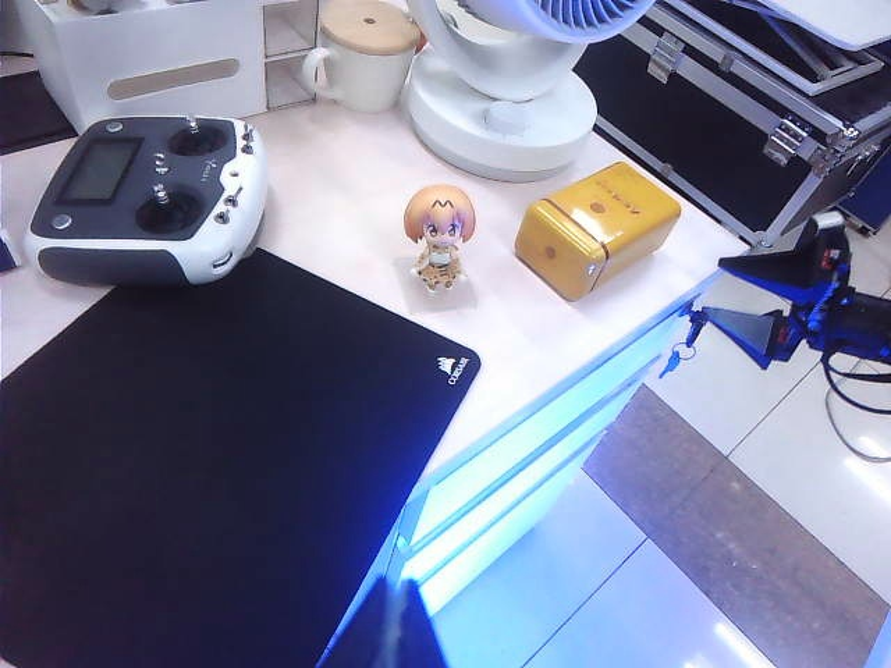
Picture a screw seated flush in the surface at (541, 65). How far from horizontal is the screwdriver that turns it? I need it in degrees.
Roughly 47°.
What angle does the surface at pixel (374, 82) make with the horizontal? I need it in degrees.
Roughly 82°.
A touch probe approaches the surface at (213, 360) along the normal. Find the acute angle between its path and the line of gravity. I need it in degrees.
Roughly 0°.
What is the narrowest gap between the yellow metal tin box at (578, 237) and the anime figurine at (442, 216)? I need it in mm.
Roughly 74 mm.
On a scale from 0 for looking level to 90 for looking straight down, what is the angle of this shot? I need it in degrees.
Roughly 50°.
